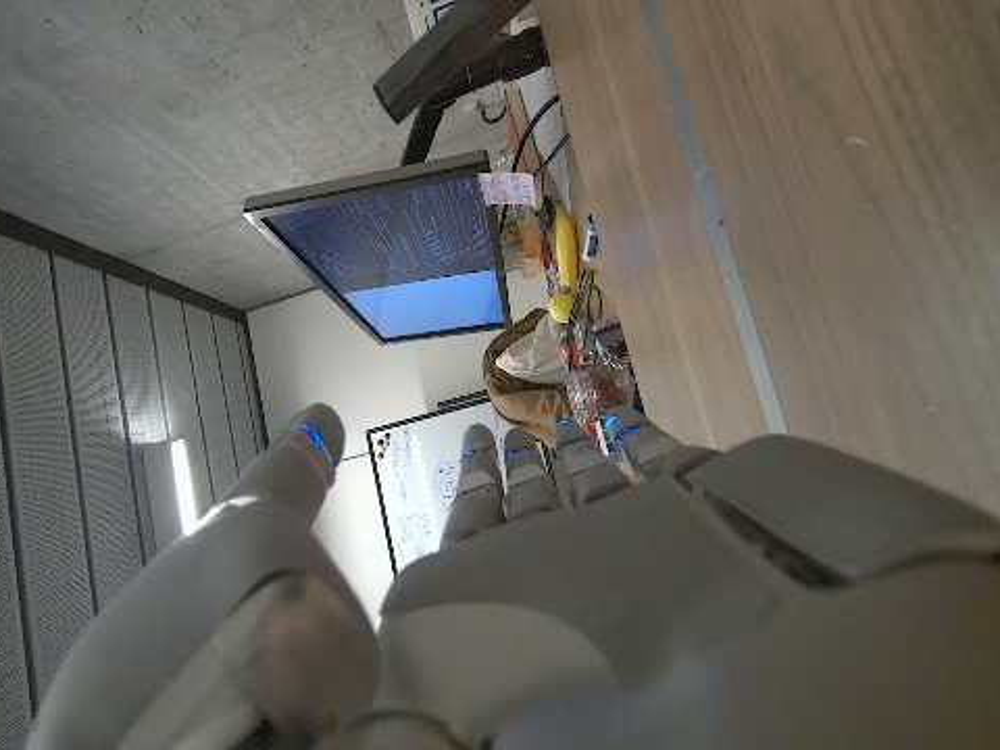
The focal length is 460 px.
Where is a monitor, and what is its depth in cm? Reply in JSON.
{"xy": [390, 232], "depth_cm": 76.5}
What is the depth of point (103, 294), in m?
1.689
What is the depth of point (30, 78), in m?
1.074
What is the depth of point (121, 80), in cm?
113.2
